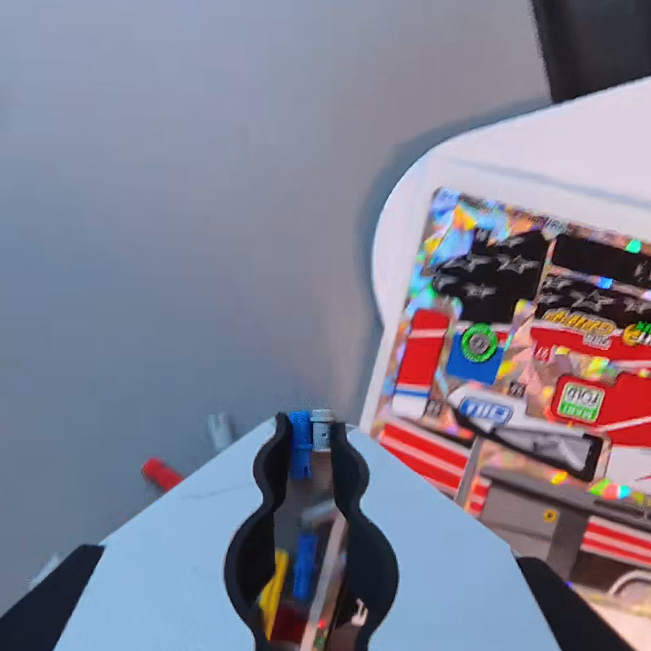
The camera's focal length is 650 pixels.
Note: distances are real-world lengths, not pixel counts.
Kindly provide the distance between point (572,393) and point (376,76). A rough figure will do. It's about 9 cm.
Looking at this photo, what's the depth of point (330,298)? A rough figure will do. Estimated at 16 cm.
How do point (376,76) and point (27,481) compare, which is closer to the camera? Point (27,481) sits closer.
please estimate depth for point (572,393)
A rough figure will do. 15 cm from the camera.
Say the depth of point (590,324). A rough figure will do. 16 cm, roughly.
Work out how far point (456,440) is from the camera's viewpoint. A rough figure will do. The depth is 15 cm.
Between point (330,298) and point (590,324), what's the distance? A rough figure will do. Just about 6 cm.
